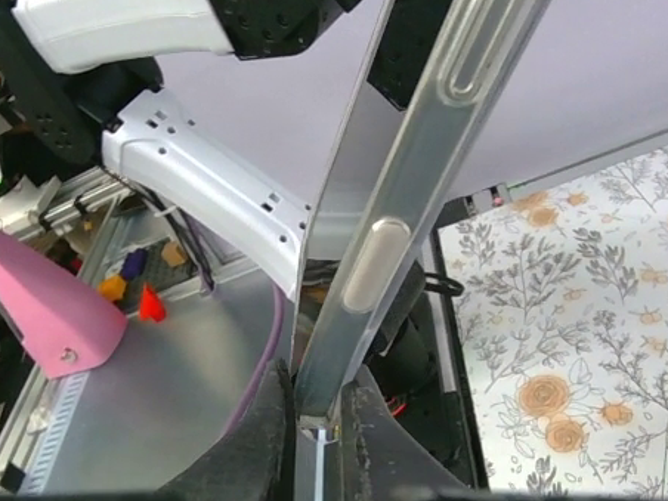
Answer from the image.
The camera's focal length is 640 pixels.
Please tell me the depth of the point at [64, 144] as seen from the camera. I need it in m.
Roughly 0.463 m
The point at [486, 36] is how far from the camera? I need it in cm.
Roughly 8.0 cm
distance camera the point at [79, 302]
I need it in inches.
Roughly 31.2 in
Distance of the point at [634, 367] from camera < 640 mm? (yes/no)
Yes
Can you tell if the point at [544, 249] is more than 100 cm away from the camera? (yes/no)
No
